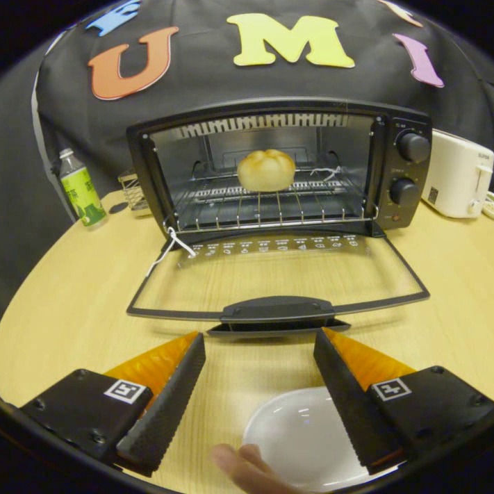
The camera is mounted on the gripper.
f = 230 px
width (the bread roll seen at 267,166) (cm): 6.2
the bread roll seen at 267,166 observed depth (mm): 225
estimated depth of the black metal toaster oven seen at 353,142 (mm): 241
